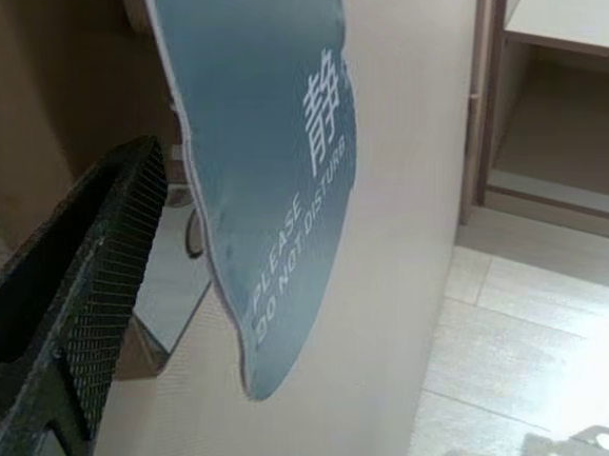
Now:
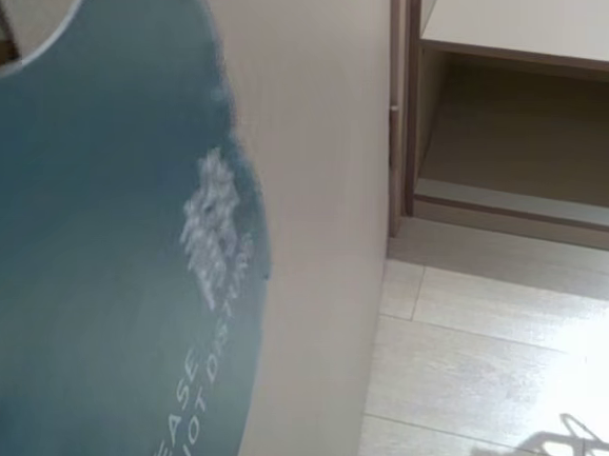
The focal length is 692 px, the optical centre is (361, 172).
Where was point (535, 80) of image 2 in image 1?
out of view
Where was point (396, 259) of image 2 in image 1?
[464, 246]
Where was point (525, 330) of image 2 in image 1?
[588, 325]
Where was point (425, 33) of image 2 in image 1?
[509, 24]
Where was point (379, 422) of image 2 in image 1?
[437, 399]
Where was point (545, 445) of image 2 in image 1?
[599, 438]
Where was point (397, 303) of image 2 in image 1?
[463, 288]
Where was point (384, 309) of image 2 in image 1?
[449, 292]
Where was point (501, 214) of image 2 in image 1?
[572, 210]
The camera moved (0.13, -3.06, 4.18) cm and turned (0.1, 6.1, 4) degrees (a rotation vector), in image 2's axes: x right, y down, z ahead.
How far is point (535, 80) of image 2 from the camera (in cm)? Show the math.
Match in image 1: out of view, so can't triangulate
Depth by eye ≈ 163.6 cm
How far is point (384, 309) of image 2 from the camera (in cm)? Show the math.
Match in image 1: (449, 292)
Lens distortion: small
Without the rotation = (449, 292) rotated by (-0.1, -6.1, -4) degrees = (383, 288)
Parallax in y = 288 − 309 = -21 px
Pixels from centre = 288 − 172 = 116 px
Depth = (focal length × move down − pixels from centre × move ahead) ÷ parallax = (692 × (-3.06) − 116 × 4.18) ÷ (-21) = (-2117.52 − 484.88) ÷ (-21) = -2602.4 ÷ (-21) = 123.9 cm
